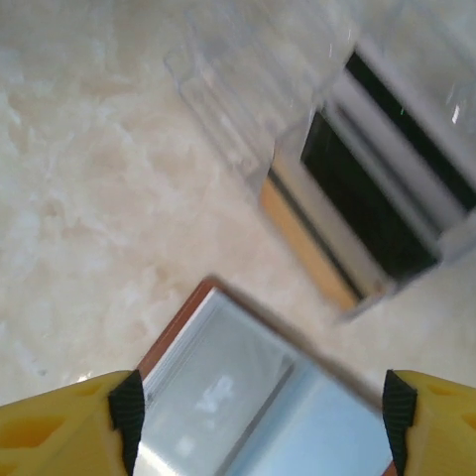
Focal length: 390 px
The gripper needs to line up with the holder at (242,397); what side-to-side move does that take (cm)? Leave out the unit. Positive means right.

-1

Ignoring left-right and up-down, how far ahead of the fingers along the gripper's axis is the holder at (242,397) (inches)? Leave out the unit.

4

